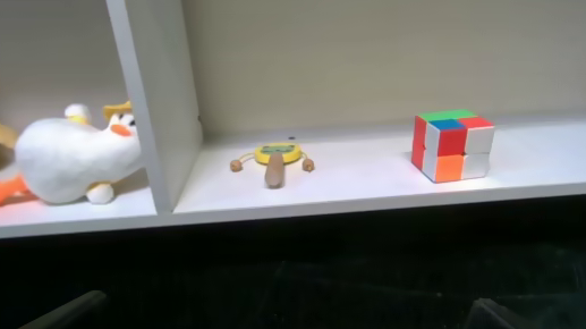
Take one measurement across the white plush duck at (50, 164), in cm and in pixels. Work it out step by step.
Real span ≈ 7.3 cm
Opposite edges: (47, 119), (53, 203)
Span in the image = √((53 − 47)² + (203 − 119)²) = 84 px
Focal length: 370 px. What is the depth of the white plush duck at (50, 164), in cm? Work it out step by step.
Distance from the camera = focal length × real span / span in the image = 370 × 7.3 / 84 = 32.2 cm
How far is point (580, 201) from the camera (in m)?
0.427
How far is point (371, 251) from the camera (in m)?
0.384
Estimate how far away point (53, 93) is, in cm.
41.2
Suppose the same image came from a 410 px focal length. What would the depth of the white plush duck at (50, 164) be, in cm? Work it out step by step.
Distance from the camera = focal length × real span / span in the image = 410 × 7.3 / 84 = 35.6 cm
